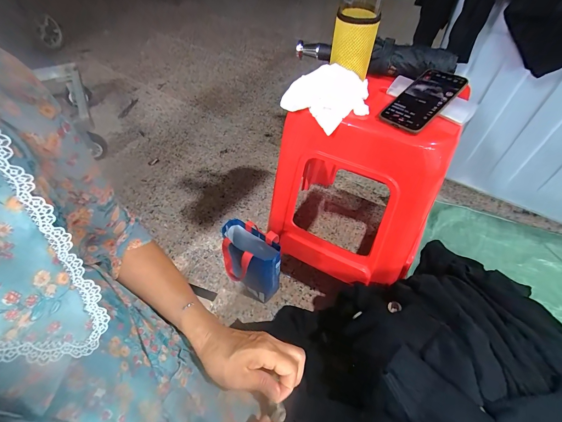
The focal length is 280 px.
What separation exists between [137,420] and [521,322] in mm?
687

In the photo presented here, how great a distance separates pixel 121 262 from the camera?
1.152 ft

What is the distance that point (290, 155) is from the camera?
0.589m

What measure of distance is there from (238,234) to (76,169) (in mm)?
501

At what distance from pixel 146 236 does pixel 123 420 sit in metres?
0.208

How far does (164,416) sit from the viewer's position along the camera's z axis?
0.285 m

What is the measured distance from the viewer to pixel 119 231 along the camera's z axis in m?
0.323

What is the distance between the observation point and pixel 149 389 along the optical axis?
0.955 feet

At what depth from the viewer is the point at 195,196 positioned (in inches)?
39.98

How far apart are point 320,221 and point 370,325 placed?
1.413 feet

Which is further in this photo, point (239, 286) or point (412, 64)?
point (239, 286)

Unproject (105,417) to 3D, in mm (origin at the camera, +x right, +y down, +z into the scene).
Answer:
(-159, 186, 250)

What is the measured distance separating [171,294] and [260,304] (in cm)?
44.8

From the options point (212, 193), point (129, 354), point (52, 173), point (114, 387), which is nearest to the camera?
point (52, 173)

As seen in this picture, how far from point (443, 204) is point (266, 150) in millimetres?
711

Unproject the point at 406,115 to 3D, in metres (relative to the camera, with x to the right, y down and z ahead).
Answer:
(0.209, -0.159, 0.461)

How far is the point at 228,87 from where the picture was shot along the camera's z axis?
4.835 ft

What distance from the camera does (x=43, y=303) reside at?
20.0 cm

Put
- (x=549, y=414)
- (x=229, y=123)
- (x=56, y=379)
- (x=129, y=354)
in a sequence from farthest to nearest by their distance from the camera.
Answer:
1. (x=229, y=123)
2. (x=549, y=414)
3. (x=129, y=354)
4. (x=56, y=379)

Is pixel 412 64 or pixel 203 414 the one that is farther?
pixel 412 64

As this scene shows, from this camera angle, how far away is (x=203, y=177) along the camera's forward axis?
3.543 ft

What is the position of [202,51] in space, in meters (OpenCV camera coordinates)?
(-0.479, -0.966, 1.682)

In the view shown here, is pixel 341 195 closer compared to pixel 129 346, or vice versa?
pixel 129 346
